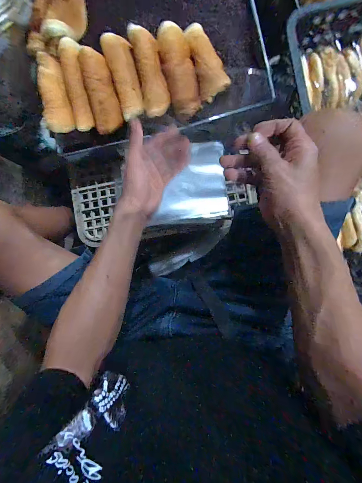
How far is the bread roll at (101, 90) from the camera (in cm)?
45.3
